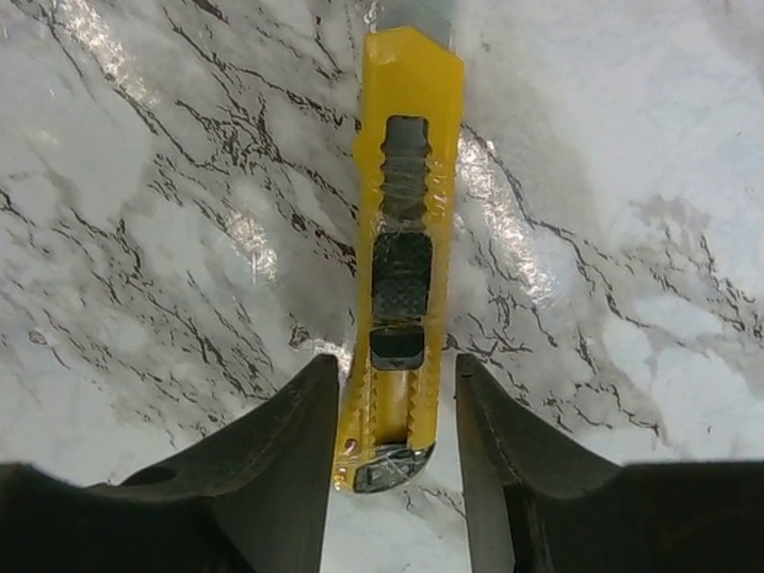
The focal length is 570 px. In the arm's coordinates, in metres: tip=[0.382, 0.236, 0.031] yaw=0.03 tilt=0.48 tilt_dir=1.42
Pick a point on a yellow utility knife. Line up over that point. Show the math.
Yellow utility knife: at (413, 76)
Going straight down, the gripper lands at: (396, 366)
Gap right in the image ≈ 0.005 m
Gap up in the image ≈ 0.071 m
Image right, in the arm's axes = (cos(yaw), sin(yaw)) = (cos(0.03), sin(0.03)) = (1.000, 0.030)
Image up, in the arm's axes = (-sin(yaw), cos(yaw)) = (-0.030, 1.000)
Move = gap right · image right + gap up · image up = 0.005 · (1.000, 0.030) + 0.071 · (-0.030, 1.000) = (0.003, 0.071) m
Target = tip + move = (0.382, 0.236) + (0.003, 0.071) = (0.385, 0.307) m
Distance to move = √(0.003² + 0.071²) = 0.071 m
Lined up already (within 0.02 m)? 0.071 ≥ 0.02, so no
